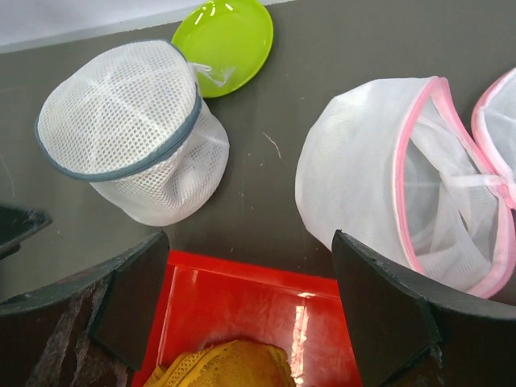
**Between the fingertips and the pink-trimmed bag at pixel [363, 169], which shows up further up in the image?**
the pink-trimmed bag at pixel [363, 169]

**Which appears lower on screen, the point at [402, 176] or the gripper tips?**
the gripper tips

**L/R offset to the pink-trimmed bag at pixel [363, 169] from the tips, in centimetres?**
right: 9

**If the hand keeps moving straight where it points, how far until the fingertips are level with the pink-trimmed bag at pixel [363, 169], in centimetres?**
9

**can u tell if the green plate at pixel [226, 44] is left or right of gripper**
left

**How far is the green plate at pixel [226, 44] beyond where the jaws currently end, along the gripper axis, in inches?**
14

